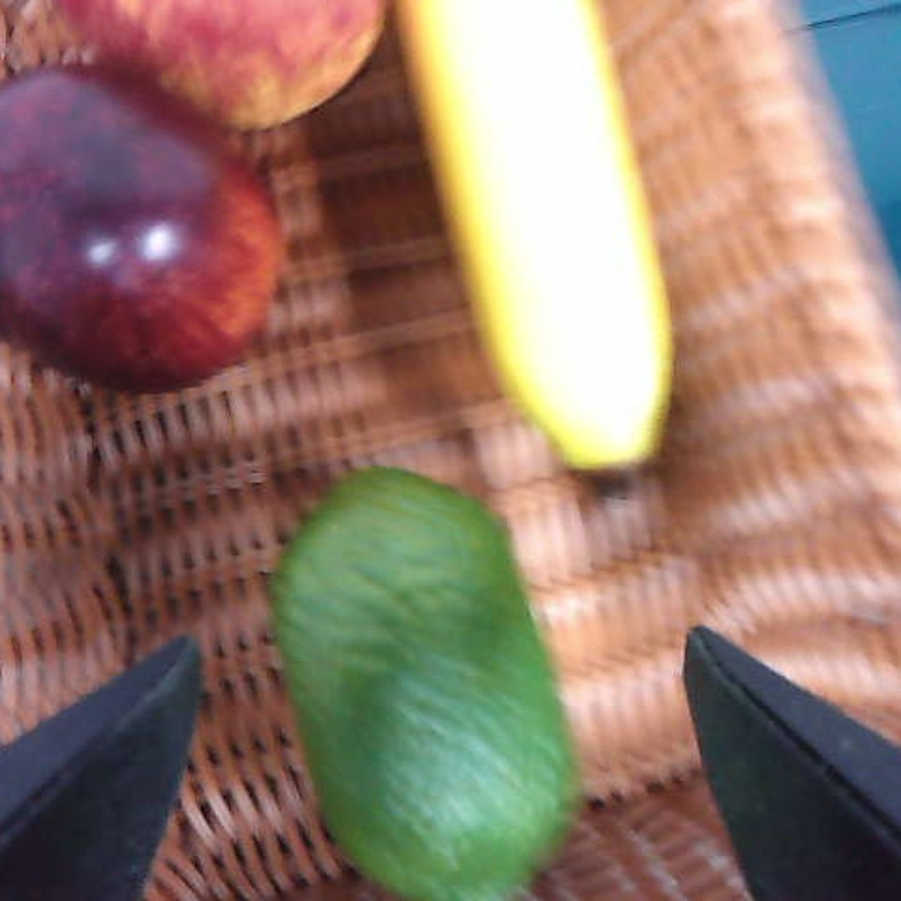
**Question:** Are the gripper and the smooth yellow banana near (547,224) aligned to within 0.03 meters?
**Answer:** No

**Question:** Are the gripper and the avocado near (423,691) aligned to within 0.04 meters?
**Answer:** Yes

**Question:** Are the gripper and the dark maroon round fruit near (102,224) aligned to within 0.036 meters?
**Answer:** No

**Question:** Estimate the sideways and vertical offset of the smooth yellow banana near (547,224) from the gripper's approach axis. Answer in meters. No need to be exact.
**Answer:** Right by 0.02 meters and up by 0.05 meters

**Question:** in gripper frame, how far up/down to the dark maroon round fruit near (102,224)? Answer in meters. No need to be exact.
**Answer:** Up by 0.06 meters

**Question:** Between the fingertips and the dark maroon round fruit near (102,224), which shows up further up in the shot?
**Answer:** The dark maroon round fruit near (102,224)

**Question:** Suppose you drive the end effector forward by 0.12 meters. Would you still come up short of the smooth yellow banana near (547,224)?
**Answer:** No

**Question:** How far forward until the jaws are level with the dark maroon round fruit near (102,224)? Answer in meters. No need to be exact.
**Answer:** 0.05 meters

